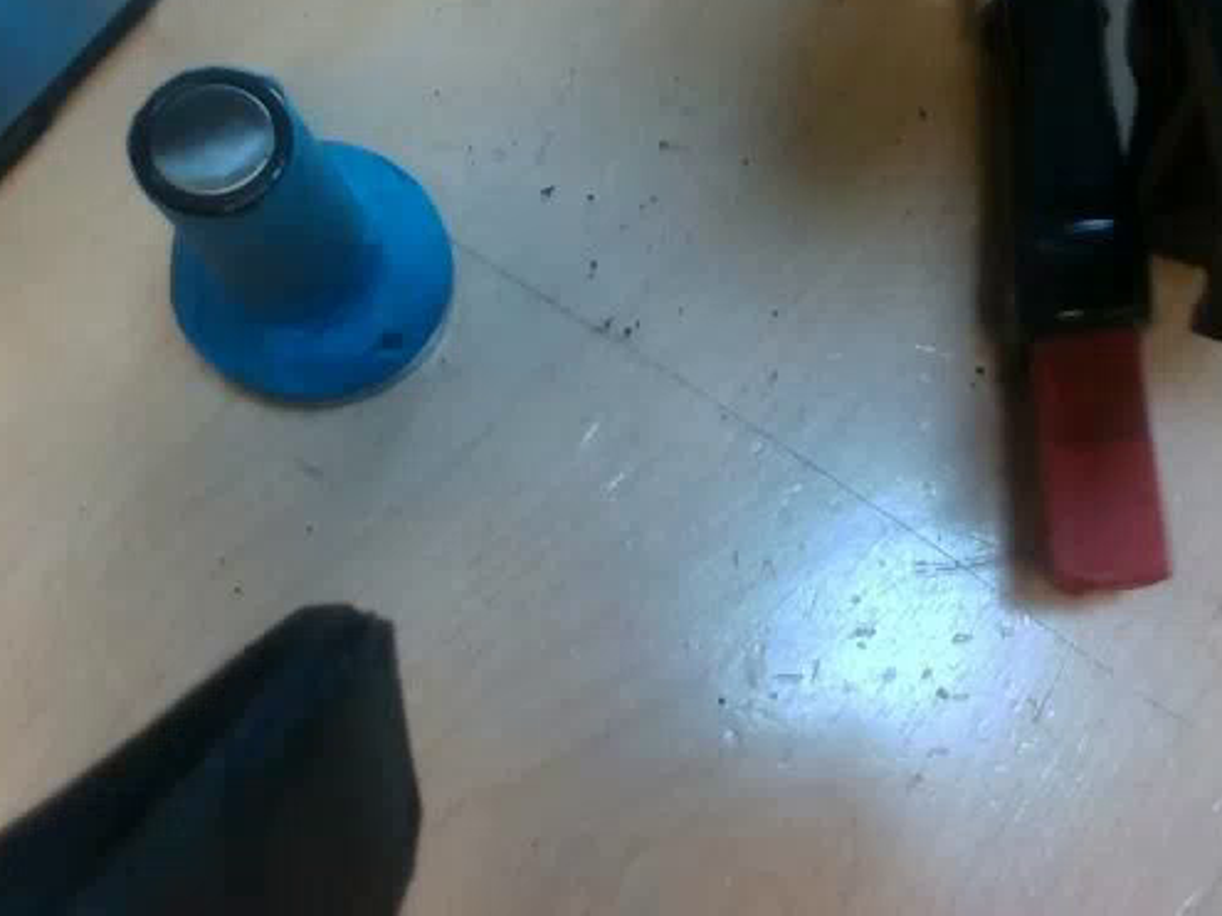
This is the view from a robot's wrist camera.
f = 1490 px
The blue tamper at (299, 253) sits 24.4 centimeters from the camera.
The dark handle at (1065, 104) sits 28.4 centimeters from the camera.
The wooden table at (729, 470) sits 28.8 centimeters from the camera.
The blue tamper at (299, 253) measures 4.7 centimeters across.
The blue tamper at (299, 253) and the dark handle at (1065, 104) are 14.1 centimeters apart.
